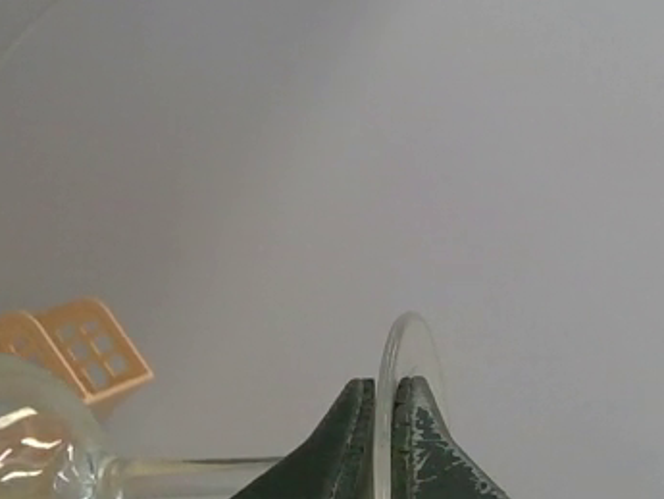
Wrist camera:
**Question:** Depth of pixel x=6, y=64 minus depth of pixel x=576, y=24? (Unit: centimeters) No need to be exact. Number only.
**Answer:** 16

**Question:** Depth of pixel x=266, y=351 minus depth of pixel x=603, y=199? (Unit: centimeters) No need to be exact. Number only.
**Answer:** 10

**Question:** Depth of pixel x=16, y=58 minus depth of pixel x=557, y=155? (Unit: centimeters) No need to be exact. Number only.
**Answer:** 14

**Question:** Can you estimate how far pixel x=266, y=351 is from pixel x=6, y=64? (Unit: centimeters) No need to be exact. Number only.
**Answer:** 41

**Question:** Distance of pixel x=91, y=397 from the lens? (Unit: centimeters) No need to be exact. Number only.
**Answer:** 55

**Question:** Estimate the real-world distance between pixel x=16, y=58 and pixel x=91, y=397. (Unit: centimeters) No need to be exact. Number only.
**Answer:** 44

